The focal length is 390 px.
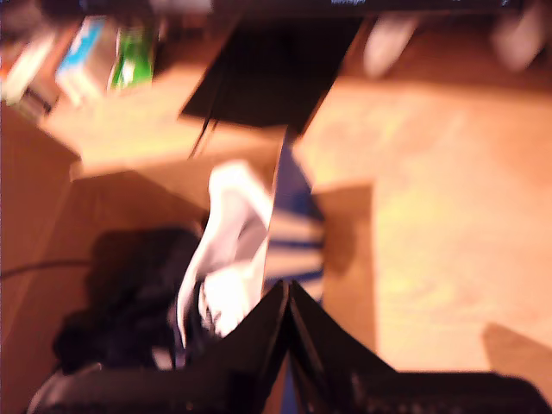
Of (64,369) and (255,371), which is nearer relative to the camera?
(255,371)

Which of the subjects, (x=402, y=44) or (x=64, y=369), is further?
(x=402, y=44)

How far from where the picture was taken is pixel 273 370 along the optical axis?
0.095 m

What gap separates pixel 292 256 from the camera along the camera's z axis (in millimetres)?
265

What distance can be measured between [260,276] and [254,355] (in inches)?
5.68

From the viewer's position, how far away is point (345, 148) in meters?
0.398

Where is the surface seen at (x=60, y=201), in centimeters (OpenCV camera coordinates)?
(-17.0, -0.4, 30.5)

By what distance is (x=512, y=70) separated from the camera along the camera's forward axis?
1.235 ft

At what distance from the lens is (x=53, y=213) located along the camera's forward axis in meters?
0.298

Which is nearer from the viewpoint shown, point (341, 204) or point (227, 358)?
point (227, 358)

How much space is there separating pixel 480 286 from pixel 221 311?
188 mm

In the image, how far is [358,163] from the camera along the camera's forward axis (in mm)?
383

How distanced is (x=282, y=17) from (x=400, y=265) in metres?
0.228

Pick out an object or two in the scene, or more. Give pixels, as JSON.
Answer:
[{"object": "dark shoe", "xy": [130, 285]}]

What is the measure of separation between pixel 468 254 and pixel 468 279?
0.020 metres

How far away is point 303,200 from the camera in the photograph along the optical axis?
0.305 meters

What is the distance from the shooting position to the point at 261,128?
455 mm

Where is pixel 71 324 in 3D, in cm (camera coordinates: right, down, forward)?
(-15.8, 8.9, 29.7)
